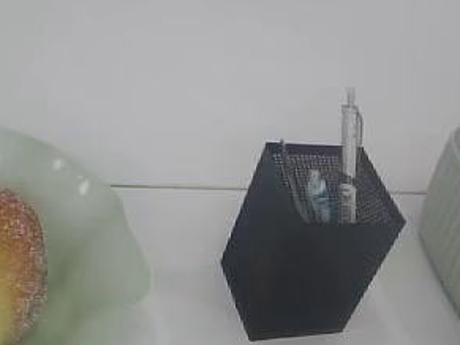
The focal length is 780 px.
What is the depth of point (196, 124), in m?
0.65
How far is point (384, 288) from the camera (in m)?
0.58
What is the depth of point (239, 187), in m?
0.61
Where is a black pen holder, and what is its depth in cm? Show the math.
Position in the image: (297, 272)
Endpoints: (275, 338), (341, 168)
Apparent size = sqrt((341 - 275)^2 + (338 - 168)^2) = 182 px
Actual size: about 11.9 cm
Distance = focal length * actual size / apparent size = 780 * 11.9 / 182 = 51.0 cm
